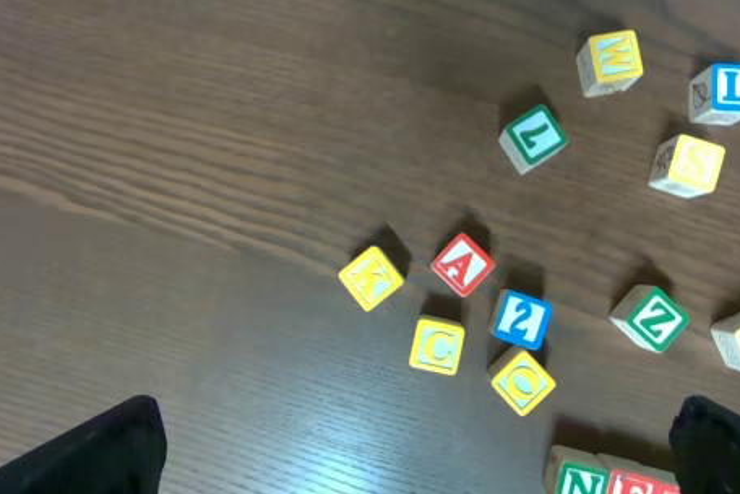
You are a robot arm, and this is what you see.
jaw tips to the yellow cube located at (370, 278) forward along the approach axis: 8 inches
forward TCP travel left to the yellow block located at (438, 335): 8 inches
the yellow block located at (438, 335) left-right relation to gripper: Right
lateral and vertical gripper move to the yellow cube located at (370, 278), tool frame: Left 1 inch and down 4 inches
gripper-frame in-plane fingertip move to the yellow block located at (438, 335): Right 1 inch and down 5 inches
